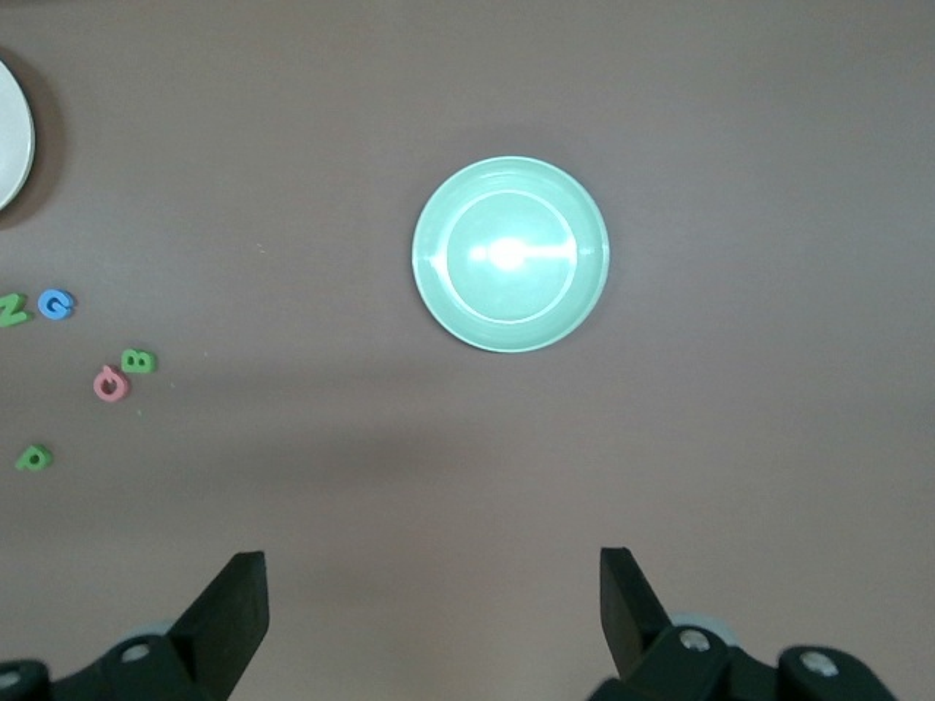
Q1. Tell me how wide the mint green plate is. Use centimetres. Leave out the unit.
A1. 20.0

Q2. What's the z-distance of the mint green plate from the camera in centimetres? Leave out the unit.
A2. 59.5

